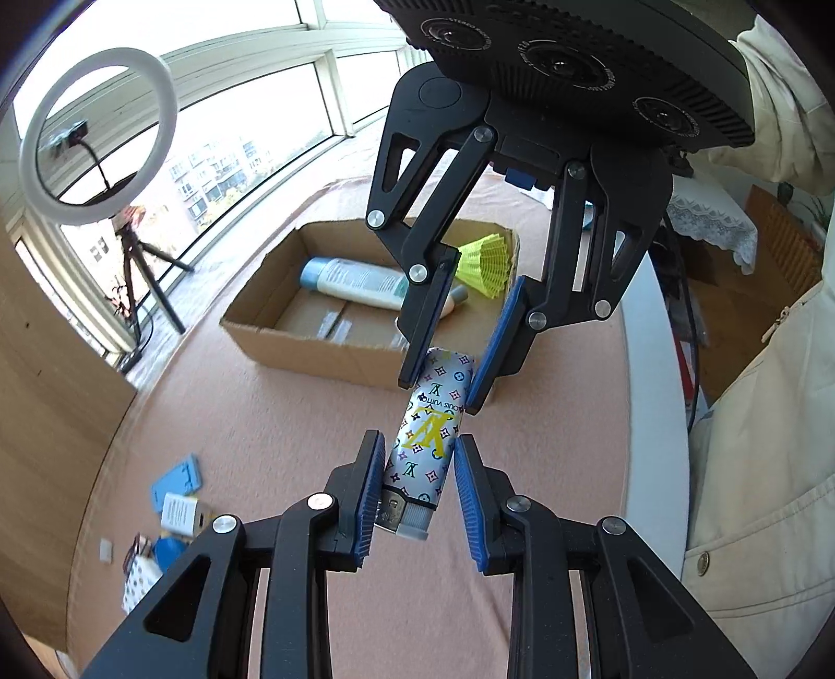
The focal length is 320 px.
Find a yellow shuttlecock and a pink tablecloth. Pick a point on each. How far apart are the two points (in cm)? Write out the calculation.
Yellow shuttlecock: at (488, 261), depth ≈ 28.4 cm
Pink tablecloth: at (271, 434), depth ≈ 26.3 cm
Gap in the image plane ≈ 25.2 cm
Depth gap = 28.4 − 26.3 = 2.1 cm
Straight-line distance = √(gap in the image plane² + depth gap²) = √(25.2² + 2.1²) = 25.3 cm
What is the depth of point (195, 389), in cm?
31.0
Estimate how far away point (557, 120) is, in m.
0.076
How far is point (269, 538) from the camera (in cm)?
6.3
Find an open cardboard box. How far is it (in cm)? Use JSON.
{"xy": [314, 354], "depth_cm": 25.1}
